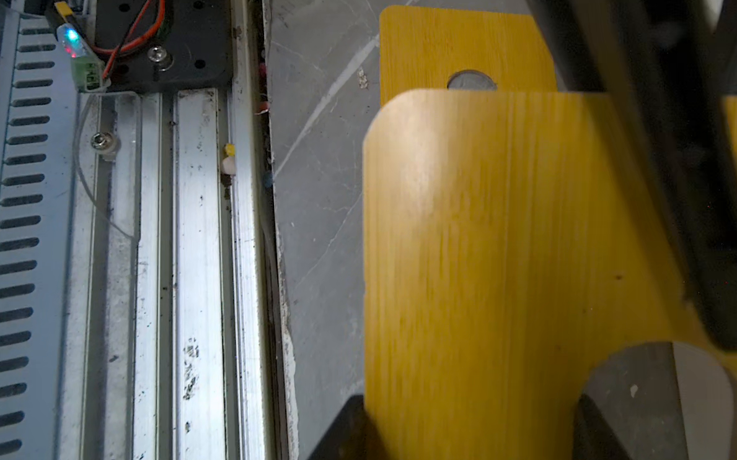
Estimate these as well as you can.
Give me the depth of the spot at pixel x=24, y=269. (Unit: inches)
10.1 inches.
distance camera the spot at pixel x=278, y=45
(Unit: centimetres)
28.3 centimetres.
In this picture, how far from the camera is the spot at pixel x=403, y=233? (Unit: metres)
0.082 metres.
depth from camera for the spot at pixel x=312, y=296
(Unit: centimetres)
25.1 centimetres.
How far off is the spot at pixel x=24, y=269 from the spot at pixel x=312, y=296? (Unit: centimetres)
14.0 centimetres.
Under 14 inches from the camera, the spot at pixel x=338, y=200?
Yes.
